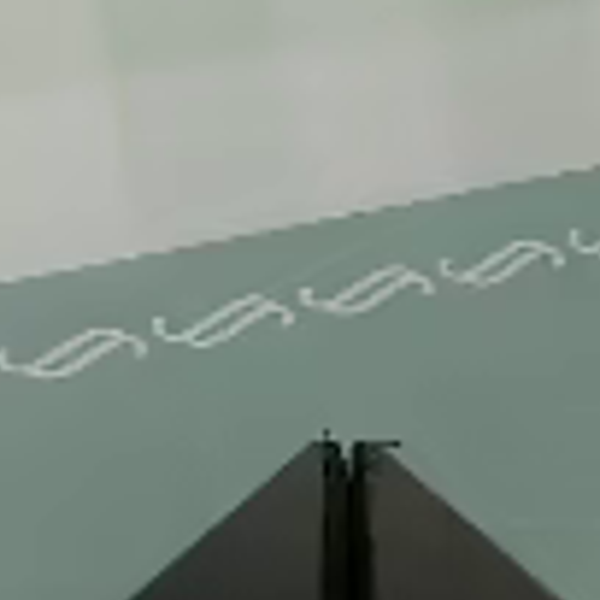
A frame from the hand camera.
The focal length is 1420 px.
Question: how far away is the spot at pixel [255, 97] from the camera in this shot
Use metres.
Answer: Seen from the camera, the spot at pixel [255, 97] lies at a depth of 0.320 m.

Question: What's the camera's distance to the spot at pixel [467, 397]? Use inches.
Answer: The camera is separated from the spot at pixel [467, 397] by 13.5 in.

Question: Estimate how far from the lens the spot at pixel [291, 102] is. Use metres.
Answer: The camera sees the spot at pixel [291, 102] at a depth of 0.323 m.

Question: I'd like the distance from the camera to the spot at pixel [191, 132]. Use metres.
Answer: Measured from the camera, the spot at pixel [191, 132] is 0.317 m away.

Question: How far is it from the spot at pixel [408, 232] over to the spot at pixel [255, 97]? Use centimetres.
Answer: A straight line from the spot at pixel [408, 232] to the spot at pixel [255, 97] would be 4.8 cm long.

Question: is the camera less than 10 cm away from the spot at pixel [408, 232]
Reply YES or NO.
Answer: NO

